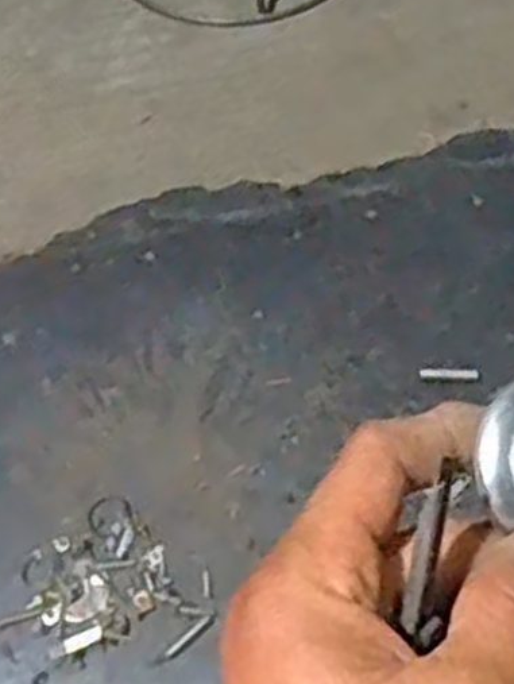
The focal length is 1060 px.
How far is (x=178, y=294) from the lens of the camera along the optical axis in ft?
2.63

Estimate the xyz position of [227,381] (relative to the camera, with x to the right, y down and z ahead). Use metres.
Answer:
(-0.021, 0.027, 0.767)

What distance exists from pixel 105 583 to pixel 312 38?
0.48 meters

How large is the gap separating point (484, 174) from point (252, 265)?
20.4 cm

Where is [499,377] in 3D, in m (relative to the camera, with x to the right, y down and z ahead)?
(0.177, 0.025, 0.772)

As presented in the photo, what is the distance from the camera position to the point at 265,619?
0.809ft

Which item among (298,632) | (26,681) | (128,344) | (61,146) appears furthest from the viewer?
(61,146)

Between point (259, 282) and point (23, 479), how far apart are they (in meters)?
0.22

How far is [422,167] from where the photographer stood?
2.784 feet

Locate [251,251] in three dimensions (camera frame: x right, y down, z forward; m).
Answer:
(-0.004, -0.070, 0.815)

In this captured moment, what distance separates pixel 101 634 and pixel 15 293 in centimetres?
26.1

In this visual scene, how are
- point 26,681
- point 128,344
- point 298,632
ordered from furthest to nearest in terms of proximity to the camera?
point 128,344 → point 26,681 → point 298,632

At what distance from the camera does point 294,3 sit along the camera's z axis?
0.93 metres

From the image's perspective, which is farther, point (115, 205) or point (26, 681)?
point (115, 205)

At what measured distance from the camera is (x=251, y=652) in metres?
0.24

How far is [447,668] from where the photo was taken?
0.23 m

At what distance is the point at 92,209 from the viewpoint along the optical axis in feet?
2.77

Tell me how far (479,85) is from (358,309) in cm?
24.5

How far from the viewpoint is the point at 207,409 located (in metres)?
0.76

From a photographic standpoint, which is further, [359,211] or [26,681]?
[359,211]

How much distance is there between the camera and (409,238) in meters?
0.82

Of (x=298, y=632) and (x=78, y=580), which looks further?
(x=78, y=580)

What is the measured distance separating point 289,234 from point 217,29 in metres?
0.22
